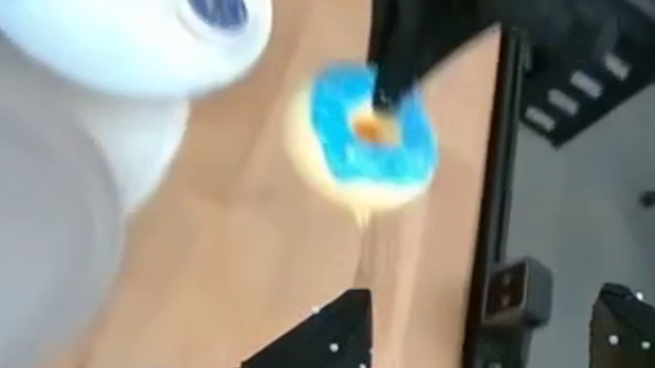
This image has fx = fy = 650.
(1) Would the white plate @ (89,17) get closer to the centre if the camera's view shifted left?
Solution: yes
(2) Suppose a toy car drives from the white plate @ (89,17) straight to the photo's left side. Does it have to cross the middle of the photo?
Solution: no
